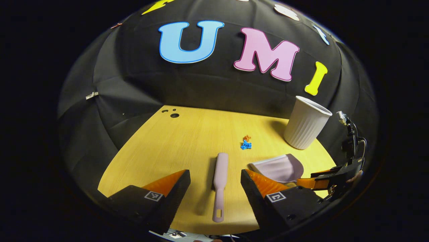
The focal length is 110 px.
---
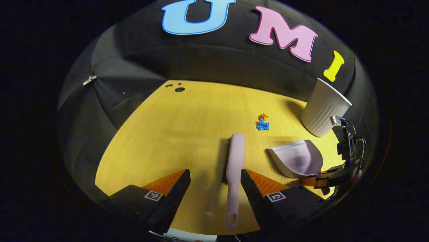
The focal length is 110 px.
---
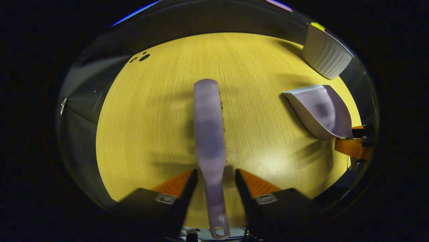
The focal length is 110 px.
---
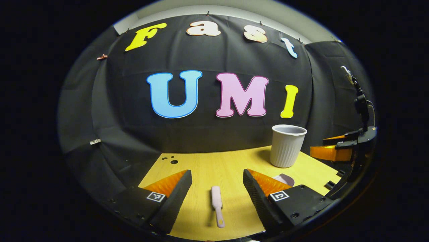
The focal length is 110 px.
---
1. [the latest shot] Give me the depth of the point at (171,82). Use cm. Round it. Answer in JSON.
{"result_cm": 52}
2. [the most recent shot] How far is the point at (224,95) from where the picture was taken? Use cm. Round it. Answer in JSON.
{"result_cm": 59}
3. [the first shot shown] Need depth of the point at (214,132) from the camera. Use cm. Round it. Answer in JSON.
{"result_cm": 49}
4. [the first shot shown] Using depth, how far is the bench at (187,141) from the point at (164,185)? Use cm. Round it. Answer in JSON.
{"result_cm": 32}
